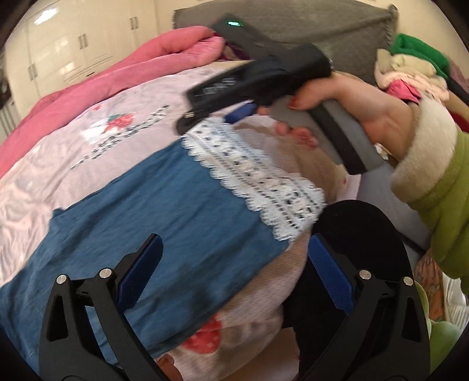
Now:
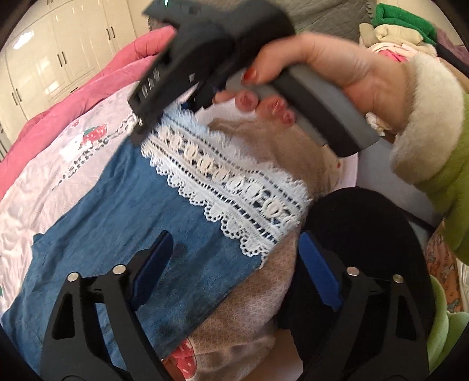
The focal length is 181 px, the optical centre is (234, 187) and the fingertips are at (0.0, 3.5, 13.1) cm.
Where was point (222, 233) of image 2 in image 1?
[261, 220]
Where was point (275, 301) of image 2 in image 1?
[291, 283]
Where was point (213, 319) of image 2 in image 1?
[242, 295]
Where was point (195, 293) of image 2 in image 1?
[233, 269]
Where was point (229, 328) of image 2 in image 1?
[253, 303]
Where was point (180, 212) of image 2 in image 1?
[225, 201]
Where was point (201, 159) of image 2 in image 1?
[243, 161]
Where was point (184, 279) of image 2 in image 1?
[226, 256]
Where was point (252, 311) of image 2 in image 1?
[273, 289]
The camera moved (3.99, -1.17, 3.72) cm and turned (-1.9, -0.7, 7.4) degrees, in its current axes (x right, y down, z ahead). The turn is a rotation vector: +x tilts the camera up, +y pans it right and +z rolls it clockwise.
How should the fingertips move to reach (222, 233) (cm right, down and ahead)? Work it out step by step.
Match in image 1: (261, 220)
Lens distortion: small
Without the rotation = (261, 220) rotated by (1.9, 0.7, -7.4) degrees = (267, 210)
Disparity in x = 267 - 222 = 45 px
Pixels from centre = 267 - 234 = 33 px
Depth = (focal length * move right - pixels from centre * move ahead) / disparity = (181 * 3.99 - 33 * 3.72) / 45 = (722.19 - 122.76) / 45 = 599.43 / 45 = 13.3 cm
Right of the camera = (x - centre x) * depth / focal length = (222 - 234) * 13.3 / 181 = -0.9 cm
Down from the camera = (y - centre y) * depth / focal length = (233 - 187) * 13.3 / 181 = 3.4 cm
Offset = (right, down, depth) - fingertips = (-0.9, 3.4, 13.3) - (0.0, 3.5, 13.1) = (-0.9, -0.1, 0.2) cm
Is that point where the fingertips would close? yes
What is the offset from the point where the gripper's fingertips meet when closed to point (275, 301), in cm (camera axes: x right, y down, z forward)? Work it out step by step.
Match in image 1: (291, 283)
Lens distortion: too large to triangulate
Depth by eye ~ 12.7 cm
Right of the camera ~ 3.4 cm
Down from the camera ~ 9.7 cm
Offset = (right, down, depth) - fingertips = (3.4, 9.7, 12.7) - (0.0, 3.5, 13.1) = (3.4, 6.2, -0.4) cm
Is that point where the fingertips would close? no
